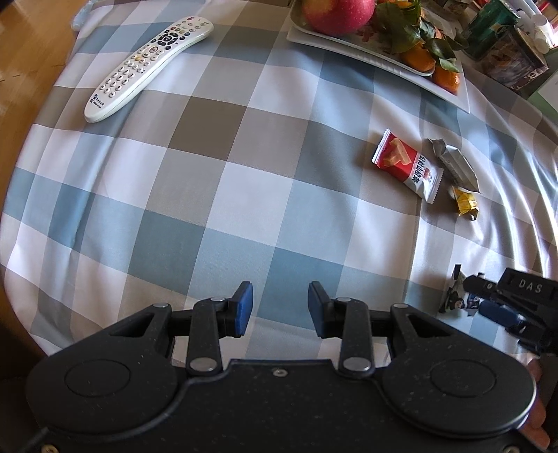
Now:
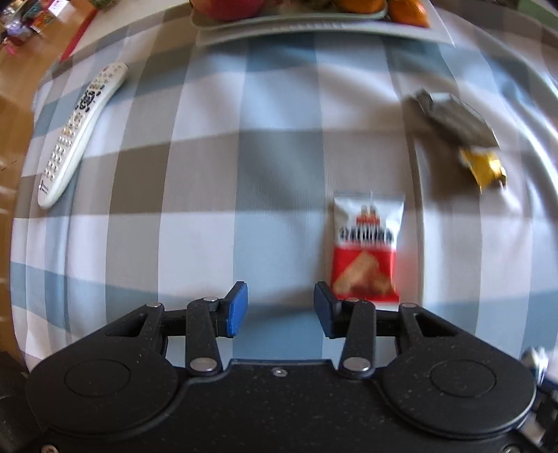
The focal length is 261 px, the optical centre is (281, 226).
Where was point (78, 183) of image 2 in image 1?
[134, 110]
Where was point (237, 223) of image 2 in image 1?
[293, 188]
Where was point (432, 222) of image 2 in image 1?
[423, 229]
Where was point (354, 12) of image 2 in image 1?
[411, 66]
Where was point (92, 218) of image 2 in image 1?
[145, 146]
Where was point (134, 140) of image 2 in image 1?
[208, 92]
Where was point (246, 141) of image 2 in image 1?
[312, 129]
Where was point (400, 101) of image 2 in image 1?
[422, 141]
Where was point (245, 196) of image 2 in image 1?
[303, 170]
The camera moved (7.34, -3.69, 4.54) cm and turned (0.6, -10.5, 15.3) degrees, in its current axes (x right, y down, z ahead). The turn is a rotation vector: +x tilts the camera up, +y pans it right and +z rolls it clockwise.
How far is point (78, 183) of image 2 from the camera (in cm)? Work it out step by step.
Match in image 1: (134, 110)
Lens distortion: too large to triangulate
Estimated depth ≈ 21.1 cm
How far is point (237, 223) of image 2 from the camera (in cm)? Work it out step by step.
Match in image 1: (293, 188)
Lens distortion: small
Without the rotation = (293, 188) rotated by (-0.6, 10.5, -15.3) degrees = (331, 182)
Disparity in x = 331 − 237 = 94 px
Pixels from centre = 331 − 281 = 50 px
Depth = (focal length × move right − pixels from centre × move ahead) / disparity = (261 × 7.34 − 50 × 4.54) / 94 = (1915.74 − 227) / 94 = 1688.74 / 94 = 18.0 cm
